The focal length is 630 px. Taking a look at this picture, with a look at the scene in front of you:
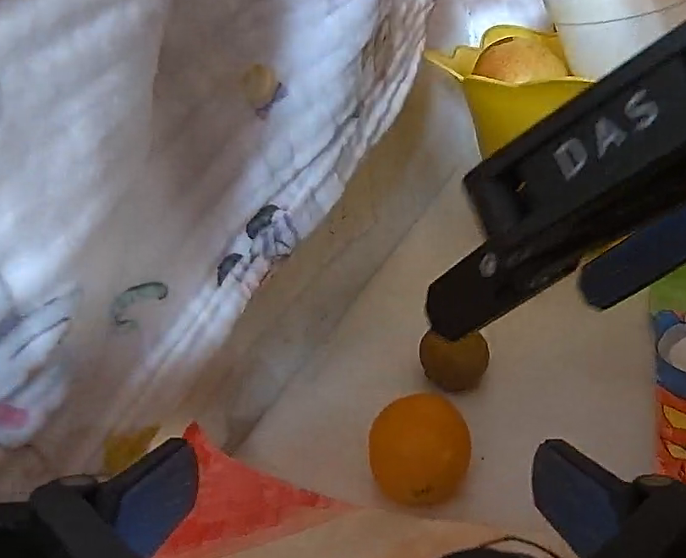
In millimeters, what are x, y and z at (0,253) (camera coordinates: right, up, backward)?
(-56, 4, -91)

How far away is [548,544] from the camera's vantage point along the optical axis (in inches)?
6.56

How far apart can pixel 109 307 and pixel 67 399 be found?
24 mm

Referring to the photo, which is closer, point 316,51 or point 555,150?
point 555,150

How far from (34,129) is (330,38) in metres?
0.142

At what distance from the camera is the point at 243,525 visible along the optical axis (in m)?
0.187

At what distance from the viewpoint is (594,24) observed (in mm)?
265

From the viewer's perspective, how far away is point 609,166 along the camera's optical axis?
4.12 inches

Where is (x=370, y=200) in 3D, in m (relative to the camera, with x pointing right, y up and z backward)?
(0.014, 0.040, -0.320)

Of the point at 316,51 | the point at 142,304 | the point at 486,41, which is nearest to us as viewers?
the point at 142,304

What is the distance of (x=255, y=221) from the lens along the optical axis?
7.59 inches

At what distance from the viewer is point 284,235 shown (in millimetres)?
200

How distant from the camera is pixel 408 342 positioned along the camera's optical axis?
0.884 ft

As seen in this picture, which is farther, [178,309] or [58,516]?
[178,309]

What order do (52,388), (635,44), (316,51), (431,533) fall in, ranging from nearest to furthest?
(52,388) → (431,533) → (316,51) → (635,44)

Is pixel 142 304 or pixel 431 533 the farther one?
pixel 431 533

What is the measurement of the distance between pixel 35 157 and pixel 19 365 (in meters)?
0.036

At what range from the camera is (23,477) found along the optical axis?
106mm

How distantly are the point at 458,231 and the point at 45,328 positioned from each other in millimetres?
277

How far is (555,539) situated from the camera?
16.8 cm

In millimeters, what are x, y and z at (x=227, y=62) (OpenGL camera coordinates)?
(-35, 65, -180)

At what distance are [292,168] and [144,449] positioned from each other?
10.2 centimetres

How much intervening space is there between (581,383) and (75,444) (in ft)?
0.604
